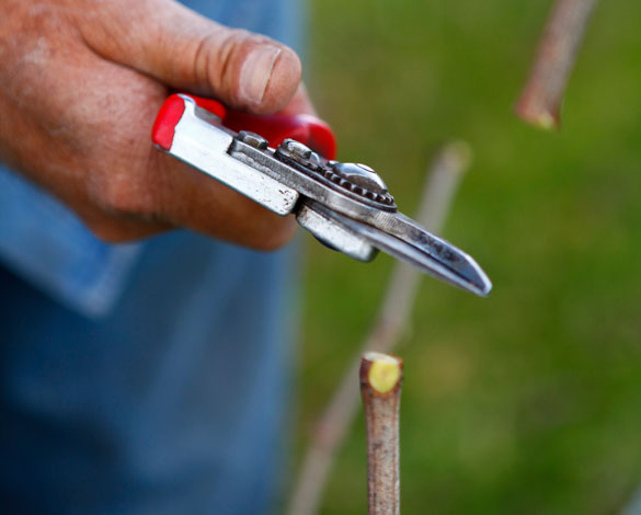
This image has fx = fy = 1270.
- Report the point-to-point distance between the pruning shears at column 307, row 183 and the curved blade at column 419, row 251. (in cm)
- 4.4 cm
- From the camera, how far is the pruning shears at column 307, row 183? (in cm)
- 42.4 cm
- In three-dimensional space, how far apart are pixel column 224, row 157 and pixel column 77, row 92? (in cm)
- 6.7 cm
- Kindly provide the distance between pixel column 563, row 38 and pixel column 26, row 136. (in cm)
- 20.6 cm
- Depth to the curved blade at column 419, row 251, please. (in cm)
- 41.8 cm
